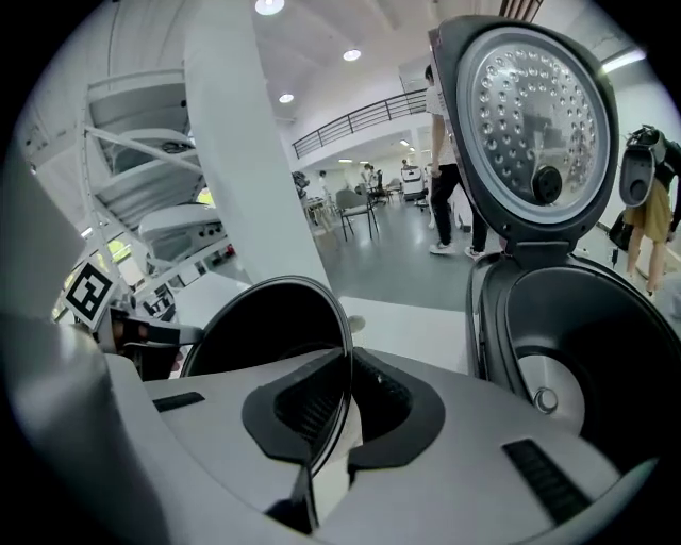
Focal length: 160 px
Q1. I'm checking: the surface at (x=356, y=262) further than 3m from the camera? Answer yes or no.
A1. No.

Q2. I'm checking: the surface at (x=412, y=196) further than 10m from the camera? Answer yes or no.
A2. No.

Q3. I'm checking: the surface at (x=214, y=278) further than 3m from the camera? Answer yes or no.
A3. No.

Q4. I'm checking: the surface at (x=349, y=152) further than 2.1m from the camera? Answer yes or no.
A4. Yes.

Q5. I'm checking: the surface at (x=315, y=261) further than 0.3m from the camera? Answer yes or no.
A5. Yes.

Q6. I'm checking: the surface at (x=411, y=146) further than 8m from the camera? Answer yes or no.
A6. No.

